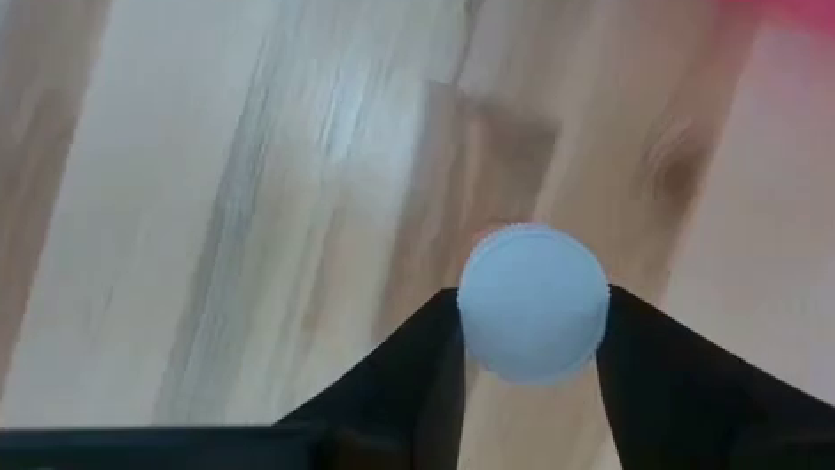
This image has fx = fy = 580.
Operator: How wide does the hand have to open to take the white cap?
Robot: Edge to edge, the white cap spans 24 millimeters.
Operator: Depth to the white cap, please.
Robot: The distance between the camera and the white cap comes out to 90 millimeters.
